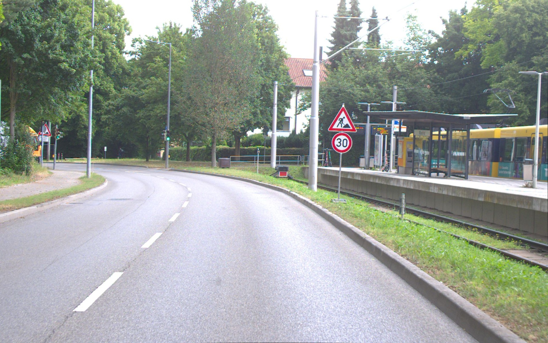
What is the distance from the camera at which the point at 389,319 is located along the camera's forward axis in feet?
28.9

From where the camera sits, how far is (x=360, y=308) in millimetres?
9548

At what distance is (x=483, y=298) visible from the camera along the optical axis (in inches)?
359

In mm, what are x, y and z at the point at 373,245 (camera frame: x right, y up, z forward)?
(1569, -1188, 15160)

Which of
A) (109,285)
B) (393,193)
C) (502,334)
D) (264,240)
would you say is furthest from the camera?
(393,193)

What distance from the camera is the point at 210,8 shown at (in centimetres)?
7018

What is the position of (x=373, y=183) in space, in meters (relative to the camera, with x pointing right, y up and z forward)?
(5.30, -0.83, 51.11)

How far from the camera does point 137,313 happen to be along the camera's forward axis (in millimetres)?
9097

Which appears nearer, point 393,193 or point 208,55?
point 393,193

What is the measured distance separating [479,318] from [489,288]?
2.09 m

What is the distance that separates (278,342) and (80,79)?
119ft

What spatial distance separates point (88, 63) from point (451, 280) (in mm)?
33736

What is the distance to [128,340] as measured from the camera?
7.87 m

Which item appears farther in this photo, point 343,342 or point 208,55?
point 208,55

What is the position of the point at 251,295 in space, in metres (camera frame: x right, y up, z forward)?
(-0.21, -1.33, 10.27)

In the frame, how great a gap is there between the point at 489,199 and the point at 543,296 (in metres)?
20.0

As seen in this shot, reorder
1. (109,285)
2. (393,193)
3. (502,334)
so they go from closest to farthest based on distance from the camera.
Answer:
(502,334) < (109,285) < (393,193)

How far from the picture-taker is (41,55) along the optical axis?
4080 centimetres

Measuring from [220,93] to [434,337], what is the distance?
63.5 meters

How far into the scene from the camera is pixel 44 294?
10294 millimetres

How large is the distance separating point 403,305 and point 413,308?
17 cm

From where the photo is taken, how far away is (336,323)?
8795 millimetres

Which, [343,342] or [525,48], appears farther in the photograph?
[525,48]
